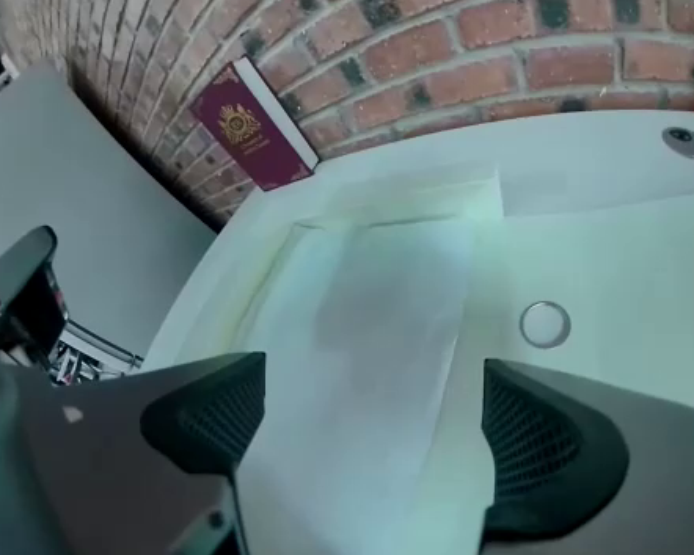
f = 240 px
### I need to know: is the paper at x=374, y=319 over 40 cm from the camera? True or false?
false

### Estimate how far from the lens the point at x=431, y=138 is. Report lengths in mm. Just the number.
266

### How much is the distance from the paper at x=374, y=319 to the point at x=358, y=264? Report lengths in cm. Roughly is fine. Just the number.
6

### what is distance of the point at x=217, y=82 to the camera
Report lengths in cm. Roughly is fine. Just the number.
26

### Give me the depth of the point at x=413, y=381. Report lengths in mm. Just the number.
144

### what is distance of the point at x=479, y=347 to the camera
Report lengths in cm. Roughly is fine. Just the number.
13

